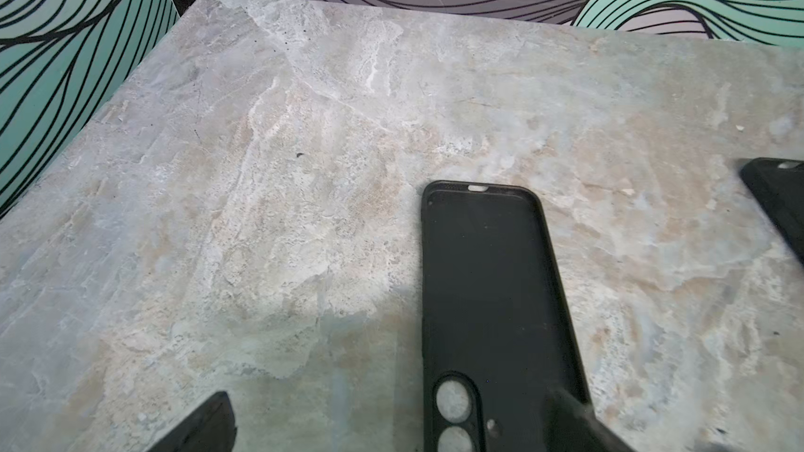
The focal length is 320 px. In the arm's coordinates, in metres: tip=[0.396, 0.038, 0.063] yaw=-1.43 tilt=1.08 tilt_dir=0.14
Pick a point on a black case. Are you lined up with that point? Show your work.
Black case: at (497, 340)
Going straight down, the gripper lands at: (382, 425)
Gap right in the picture ≈ 0.057 m
Gap up in the picture ≈ 0.033 m
Picture right, in the arm's axes = (cos(yaw), sin(yaw)) = (cos(-1.43), sin(-1.43)) = (0.140, -0.990)
Picture up, in the arm's axes = (-sin(yaw), cos(yaw)) = (0.990, 0.140)
Move = gap right * picture right + gap up * picture up = 0.057 * (0.140, -0.990) + 0.033 * (0.990, 0.140) = (0.041, -0.052) m
Target = tip + move = (0.396, 0.038) + (0.041, -0.052) = (0.437, -0.014) m
Length of the move = sqrt(0.041^2 + (-0.052)^2) = 0.066 m
Lined up (within 0.02 m)? 0.066 >= 0.02, so no
